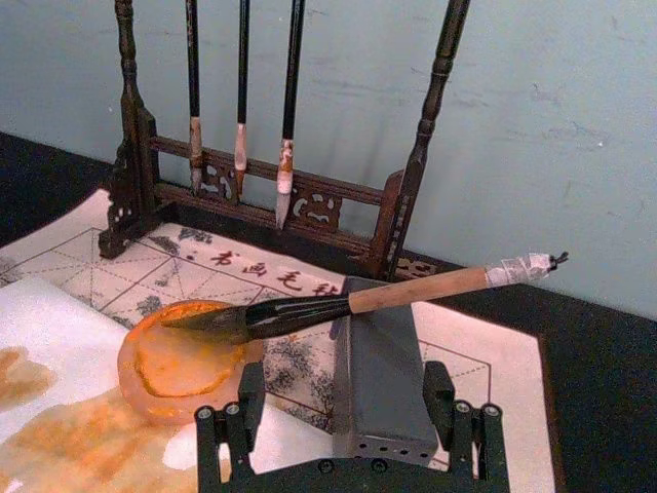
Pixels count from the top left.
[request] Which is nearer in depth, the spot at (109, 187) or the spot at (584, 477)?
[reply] the spot at (584, 477)
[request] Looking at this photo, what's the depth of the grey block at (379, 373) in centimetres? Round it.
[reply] 22 centimeters
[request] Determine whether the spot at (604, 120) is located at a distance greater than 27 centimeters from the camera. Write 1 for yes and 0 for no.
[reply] 1
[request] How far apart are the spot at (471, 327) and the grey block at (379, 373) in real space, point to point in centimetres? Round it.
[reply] 17 centimeters
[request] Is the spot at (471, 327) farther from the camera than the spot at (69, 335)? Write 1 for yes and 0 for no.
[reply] 1
